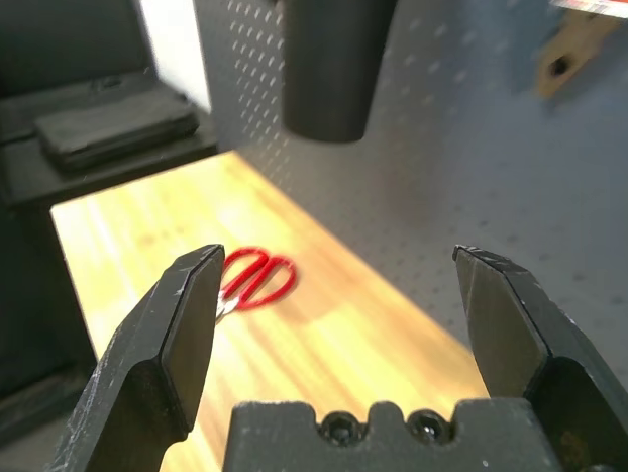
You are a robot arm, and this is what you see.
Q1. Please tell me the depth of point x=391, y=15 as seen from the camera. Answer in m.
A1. 0.243 m

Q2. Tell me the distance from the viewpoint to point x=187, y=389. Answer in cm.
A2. 9.0 cm

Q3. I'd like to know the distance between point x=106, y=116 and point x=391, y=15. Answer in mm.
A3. 906 mm

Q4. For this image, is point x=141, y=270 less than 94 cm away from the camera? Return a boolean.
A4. true

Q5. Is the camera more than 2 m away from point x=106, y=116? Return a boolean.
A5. false

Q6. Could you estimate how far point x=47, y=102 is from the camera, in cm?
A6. 116.8 cm

